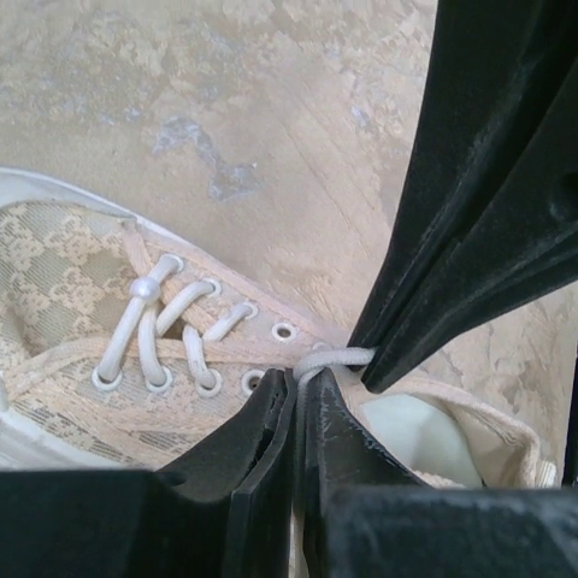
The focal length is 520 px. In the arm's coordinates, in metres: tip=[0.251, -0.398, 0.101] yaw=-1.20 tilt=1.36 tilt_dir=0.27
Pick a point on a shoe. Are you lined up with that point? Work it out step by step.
Shoe: pixel (72, 342)
Spot straight below the gripper: (225, 443)
Offset right in the image ≈ -0.062 m
Offset up in the image ≈ 0.014 m
Image right, in the arm's axes = (cos(yaw), sin(yaw)) = (cos(-1.20), sin(-1.20)) = (0.362, -0.932)
Image up, in the arm's axes = (-sin(yaw), cos(yaw)) = (0.932, 0.362)
Move = offset right · image right + offset up · image up = -0.062 · (0.362, -0.932) + 0.014 · (0.932, 0.362) = (-0.009, 0.063) m
Goal = tip + move = (0.251, -0.398) + (-0.009, 0.063) = (0.242, -0.335) m
Length of the move = √((-0.009)² + 0.063²) = 0.064 m
Lined up (within 0.02 m)? 0.064 ≥ 0.02, so no
